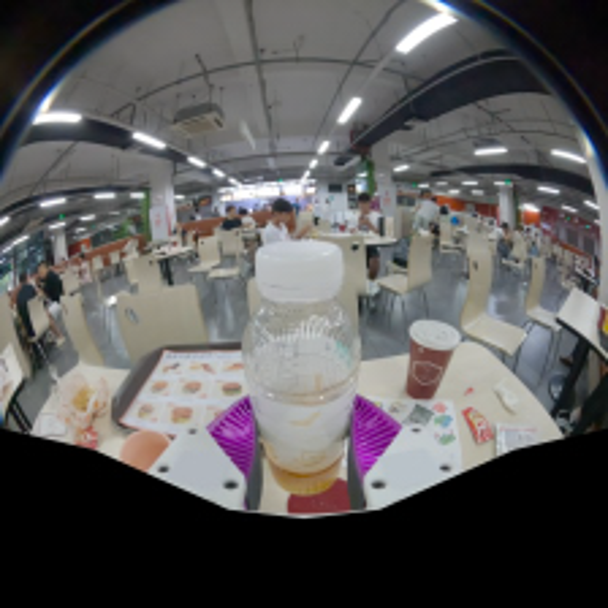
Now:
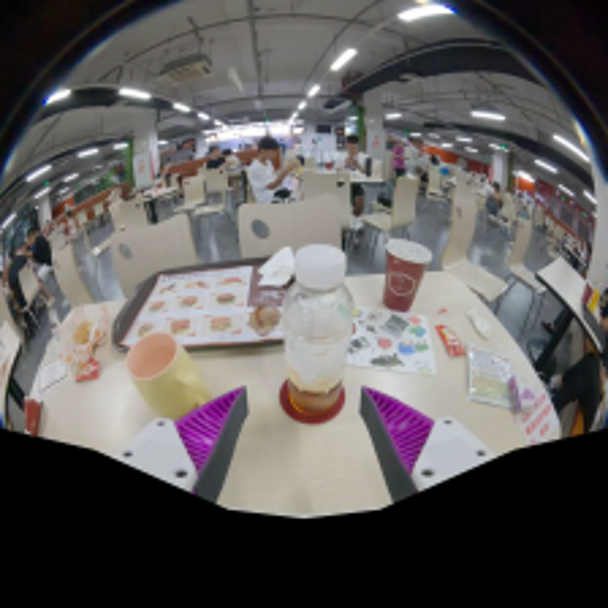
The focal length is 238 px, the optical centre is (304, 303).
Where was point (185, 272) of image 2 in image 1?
[191, 351]
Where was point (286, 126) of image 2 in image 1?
[299, 185]
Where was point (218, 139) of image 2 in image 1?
[234, 199]
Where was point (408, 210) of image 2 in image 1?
[424, 269]
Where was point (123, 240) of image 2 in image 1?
[129, 304]
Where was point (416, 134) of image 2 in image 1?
[424, 185]
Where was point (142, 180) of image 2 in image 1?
[158, 234]
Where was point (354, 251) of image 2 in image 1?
[370, 316]
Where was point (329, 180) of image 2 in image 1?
[344, 243]
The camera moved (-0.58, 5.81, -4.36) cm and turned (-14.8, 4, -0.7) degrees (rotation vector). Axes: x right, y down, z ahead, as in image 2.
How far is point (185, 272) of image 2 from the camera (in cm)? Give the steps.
In image 1: (191, 351)
Lens distortion: too large to triangulate
Depth ≈ 57.5 cm
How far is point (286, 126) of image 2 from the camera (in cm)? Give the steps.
In image 1: (299, 185)
Lens distortion: too large to triangulate
Depth ≈ 579.2 cm
